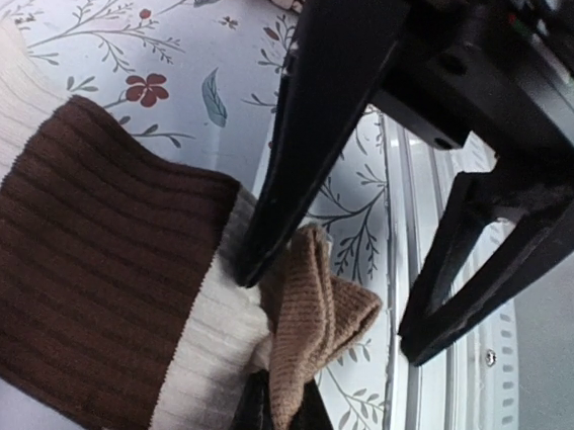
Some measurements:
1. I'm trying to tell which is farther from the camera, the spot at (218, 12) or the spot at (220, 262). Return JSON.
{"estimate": "spot at (218, 12)"}
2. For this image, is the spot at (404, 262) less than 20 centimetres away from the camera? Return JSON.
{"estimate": true}
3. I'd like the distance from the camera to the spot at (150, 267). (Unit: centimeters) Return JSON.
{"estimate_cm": 8.7}
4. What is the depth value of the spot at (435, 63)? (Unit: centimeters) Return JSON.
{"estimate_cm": 7.0}
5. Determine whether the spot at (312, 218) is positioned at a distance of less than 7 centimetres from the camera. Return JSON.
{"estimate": false}
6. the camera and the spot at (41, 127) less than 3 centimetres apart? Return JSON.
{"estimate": false}
